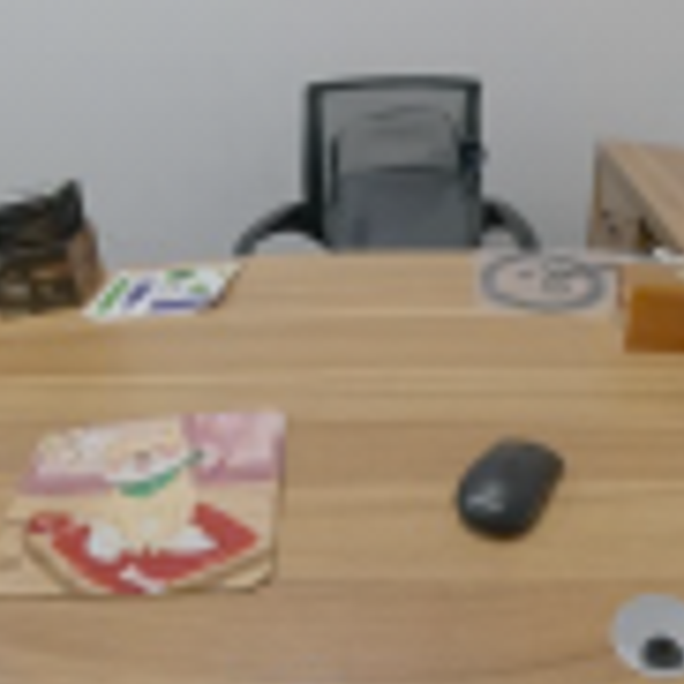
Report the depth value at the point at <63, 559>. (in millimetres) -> 477 mm
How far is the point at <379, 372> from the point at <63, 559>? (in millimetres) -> 352 mm
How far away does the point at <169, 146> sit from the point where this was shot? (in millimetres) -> 2006 mm
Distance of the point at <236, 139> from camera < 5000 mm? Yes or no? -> Yes
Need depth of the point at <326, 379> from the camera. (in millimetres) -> 662 mm
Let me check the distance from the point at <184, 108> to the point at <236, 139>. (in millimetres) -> 203 mm
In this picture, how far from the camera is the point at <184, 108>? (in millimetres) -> 1939 mm
